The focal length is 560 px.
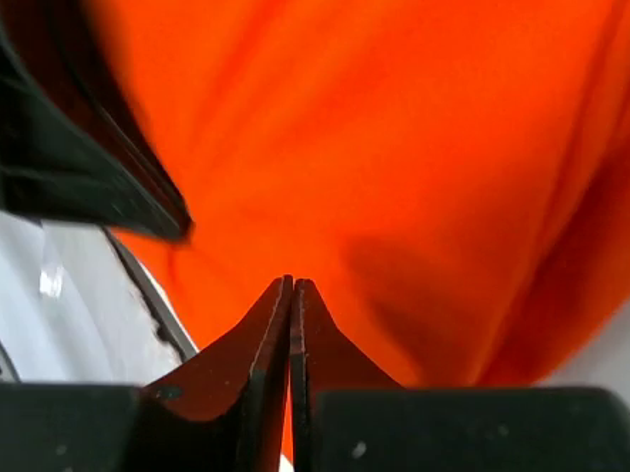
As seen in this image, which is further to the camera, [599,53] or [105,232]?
[105,232]

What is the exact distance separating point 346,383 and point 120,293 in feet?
0.97

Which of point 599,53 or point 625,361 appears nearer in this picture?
point 599,53

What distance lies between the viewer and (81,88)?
0.23 m

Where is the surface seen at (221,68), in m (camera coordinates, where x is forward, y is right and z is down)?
(0.183, -0.031, -0.055)

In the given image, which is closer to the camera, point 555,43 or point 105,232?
point 555,43

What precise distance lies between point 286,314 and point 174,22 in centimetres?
13.4

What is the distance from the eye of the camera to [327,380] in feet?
0.27

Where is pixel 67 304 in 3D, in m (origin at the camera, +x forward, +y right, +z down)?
(0.467, -0.208, 0.058)

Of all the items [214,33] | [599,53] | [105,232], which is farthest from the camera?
[105,232]

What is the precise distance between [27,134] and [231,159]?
0.10 m

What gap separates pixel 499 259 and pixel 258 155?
8.4 cm

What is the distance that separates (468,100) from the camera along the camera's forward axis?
122mm

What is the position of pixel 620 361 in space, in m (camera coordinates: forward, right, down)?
(0.132, 0.073, 0.030)

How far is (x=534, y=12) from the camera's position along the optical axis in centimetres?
11.0

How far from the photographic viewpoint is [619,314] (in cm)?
12.9

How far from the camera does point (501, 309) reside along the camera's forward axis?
13.2 centimetres

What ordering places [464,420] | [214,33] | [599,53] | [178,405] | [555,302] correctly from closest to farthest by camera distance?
[464,420], [178,405], [599,53], [555,302], [214,33]

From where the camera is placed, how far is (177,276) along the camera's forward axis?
244mm

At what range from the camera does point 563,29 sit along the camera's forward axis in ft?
0.35

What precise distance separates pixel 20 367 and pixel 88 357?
30.6 centimetres

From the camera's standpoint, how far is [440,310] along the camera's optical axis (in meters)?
0.14

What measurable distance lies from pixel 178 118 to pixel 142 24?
0.04 metres
